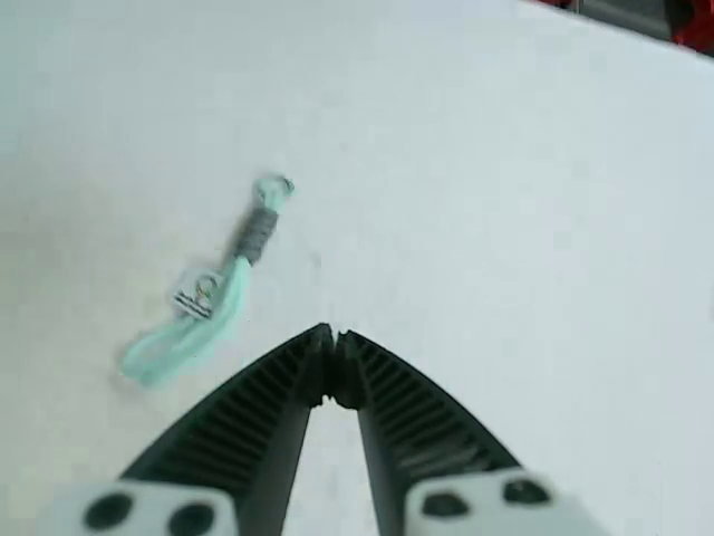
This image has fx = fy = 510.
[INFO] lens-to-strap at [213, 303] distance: 292 mm.
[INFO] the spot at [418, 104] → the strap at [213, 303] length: 185 mm.
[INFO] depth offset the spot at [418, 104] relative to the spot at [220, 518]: 264 mm.
